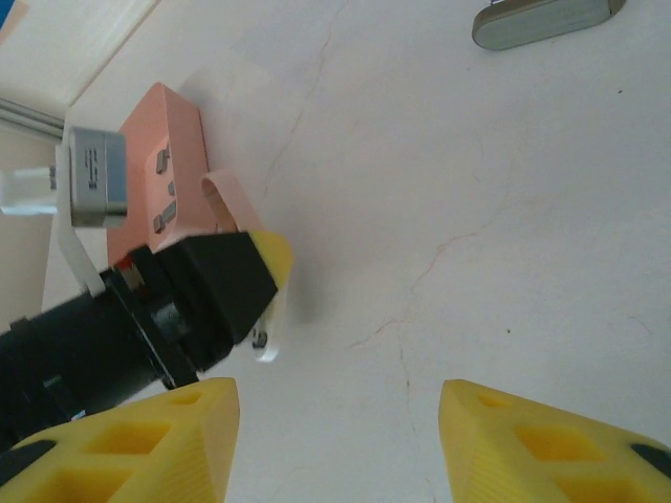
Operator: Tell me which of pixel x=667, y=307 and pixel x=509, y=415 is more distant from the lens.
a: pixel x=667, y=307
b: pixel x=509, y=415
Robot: a
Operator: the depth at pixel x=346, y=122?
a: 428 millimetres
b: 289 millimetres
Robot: b
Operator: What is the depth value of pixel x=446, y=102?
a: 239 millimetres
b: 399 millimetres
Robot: a
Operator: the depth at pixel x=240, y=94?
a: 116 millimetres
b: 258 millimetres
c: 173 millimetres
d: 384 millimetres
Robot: d
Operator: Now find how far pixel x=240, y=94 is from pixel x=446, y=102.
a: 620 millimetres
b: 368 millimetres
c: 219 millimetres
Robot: c
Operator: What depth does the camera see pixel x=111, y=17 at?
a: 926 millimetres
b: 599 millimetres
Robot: b
